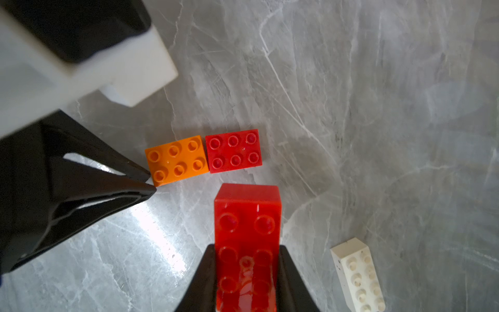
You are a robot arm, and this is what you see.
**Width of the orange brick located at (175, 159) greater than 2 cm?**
yes

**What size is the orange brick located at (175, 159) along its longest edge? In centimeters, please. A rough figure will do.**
It measures roughly 5 cm.

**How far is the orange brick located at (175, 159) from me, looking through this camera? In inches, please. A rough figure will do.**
Roughly 6 in.

